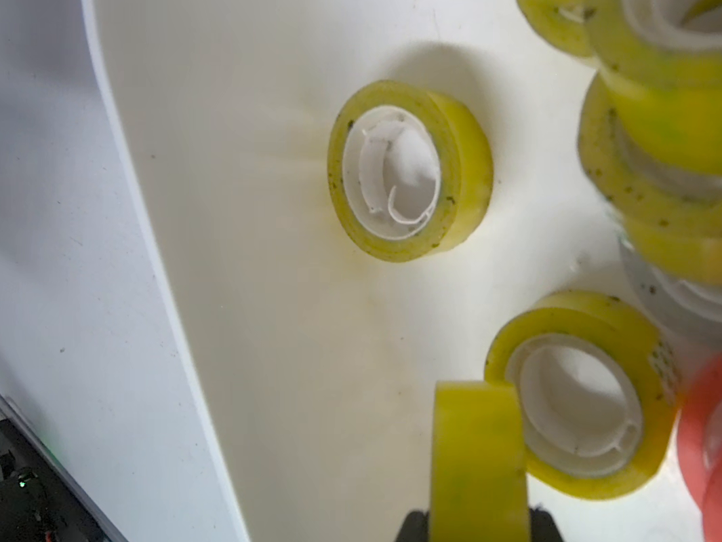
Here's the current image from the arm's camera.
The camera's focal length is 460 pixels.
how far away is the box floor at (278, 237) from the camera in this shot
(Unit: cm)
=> 14.4 cm
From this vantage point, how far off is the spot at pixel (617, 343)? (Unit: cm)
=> 9.5 cm
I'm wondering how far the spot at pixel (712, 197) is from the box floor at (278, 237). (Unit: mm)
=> 114 mm
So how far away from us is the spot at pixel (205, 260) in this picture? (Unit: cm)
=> 13.2 cm
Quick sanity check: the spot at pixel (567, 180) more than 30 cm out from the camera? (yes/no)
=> no
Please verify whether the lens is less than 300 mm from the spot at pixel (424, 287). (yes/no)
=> yes
